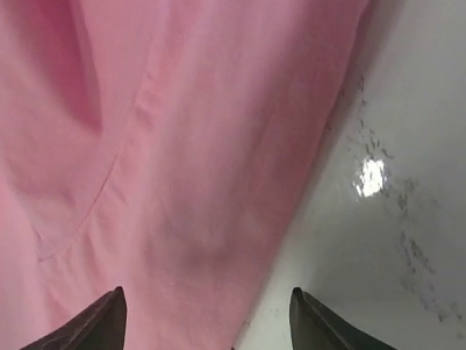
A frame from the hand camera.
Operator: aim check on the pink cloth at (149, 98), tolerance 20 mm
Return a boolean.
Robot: False
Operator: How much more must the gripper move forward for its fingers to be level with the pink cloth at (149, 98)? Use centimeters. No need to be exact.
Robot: 7 cm.
